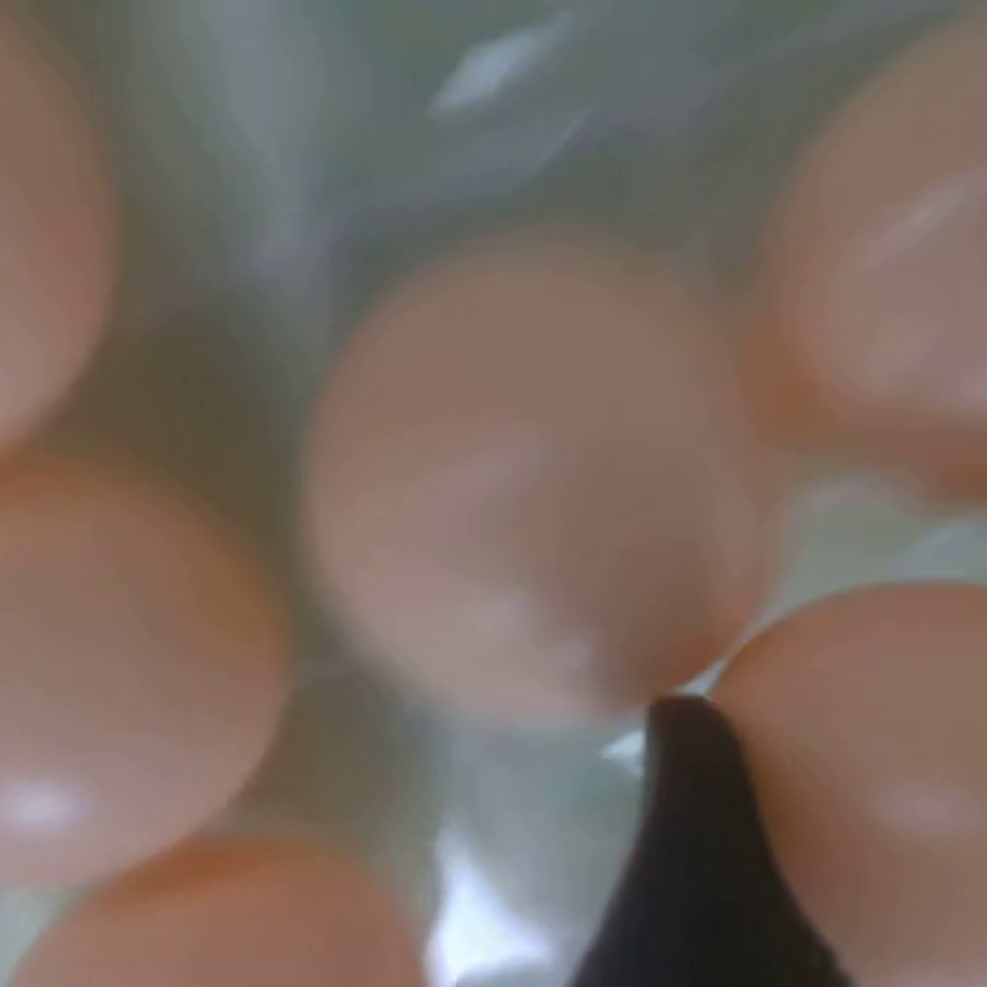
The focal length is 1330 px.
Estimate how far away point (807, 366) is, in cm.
12.5
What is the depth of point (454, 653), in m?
0.127
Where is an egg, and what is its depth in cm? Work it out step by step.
Position in the image: (47, 655)
Edges: (47, 459), (47, 886)
Apparent span = 886 − 459 = 427 px
Physical span ≈ 4.3 cm
Distance = focal length × physical span / apparent span = 1330 × 4.3 / 427 = 13.4 cm
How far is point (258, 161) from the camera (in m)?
0.141
